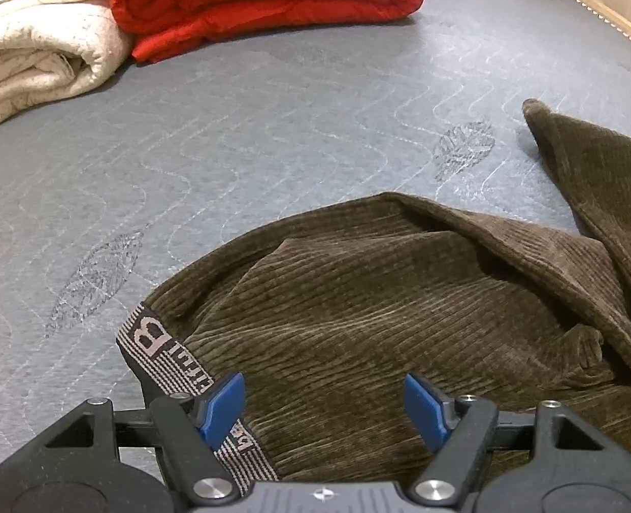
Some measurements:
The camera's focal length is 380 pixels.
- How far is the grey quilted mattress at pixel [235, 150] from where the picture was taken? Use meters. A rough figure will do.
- I'd say 0.41 meters.
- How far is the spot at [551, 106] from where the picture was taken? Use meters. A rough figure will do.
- I'd say 0.46 meters.
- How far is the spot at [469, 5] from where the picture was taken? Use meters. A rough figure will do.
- I'd say 0.71 meters.
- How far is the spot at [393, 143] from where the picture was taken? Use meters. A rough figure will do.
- I'd say 0.40 meters.
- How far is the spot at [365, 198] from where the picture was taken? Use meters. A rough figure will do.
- I'd say 0.32 meters.
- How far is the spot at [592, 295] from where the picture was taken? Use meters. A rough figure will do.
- I'd say 0.24 meters.
